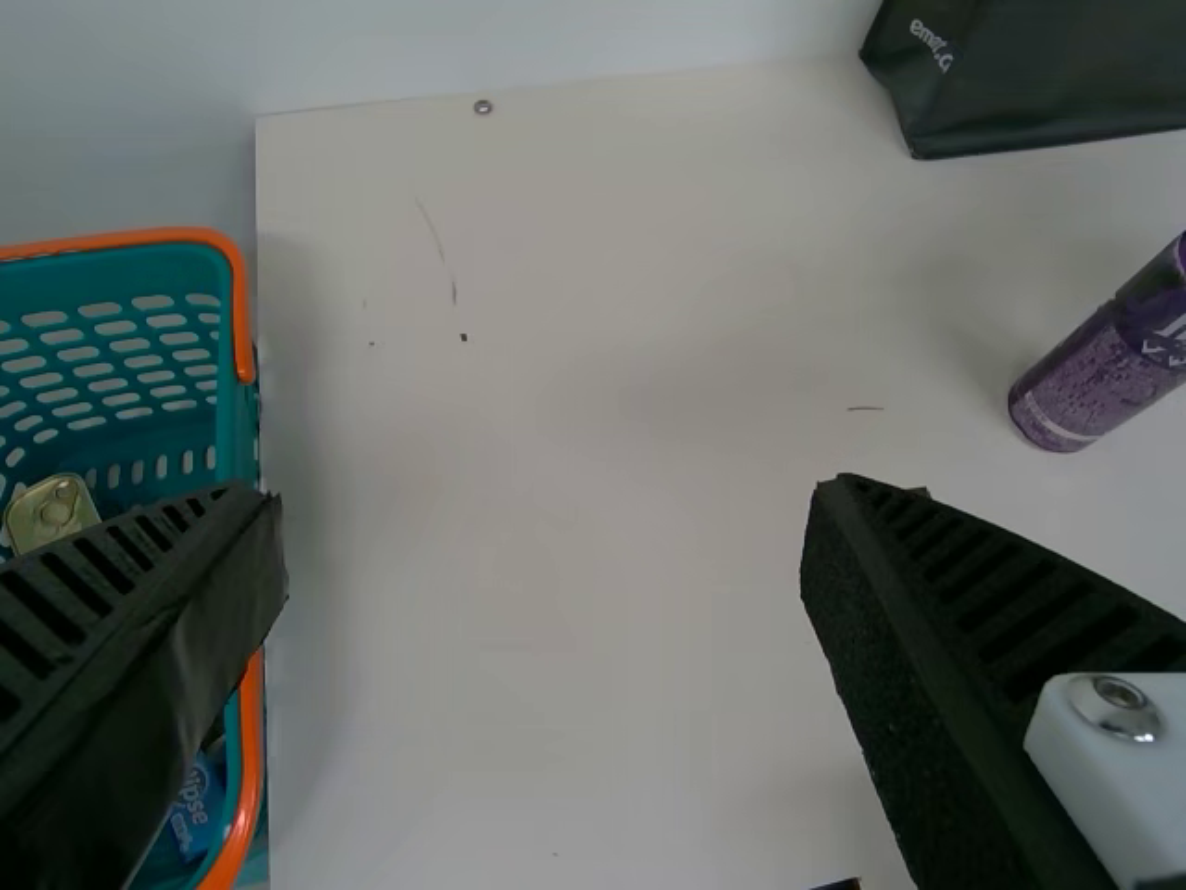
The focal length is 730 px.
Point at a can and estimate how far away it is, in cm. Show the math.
Position in the image: (1096, 381)
Endpoints: (1089, 317), (1161, 398)
Size in the image = √((1161 − 1089)² + (398 − 317)²) = 108 px
Real size ≈ 5.5 cm
Depth = focal length × real size ÷ size in the image = 730 × 5.5 ÷ 108 = 37.2 cm
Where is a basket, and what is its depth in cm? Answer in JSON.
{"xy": [238, 419], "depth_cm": 37.7}
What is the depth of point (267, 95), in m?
0.524
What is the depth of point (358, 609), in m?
0.388
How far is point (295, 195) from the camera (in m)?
0.508
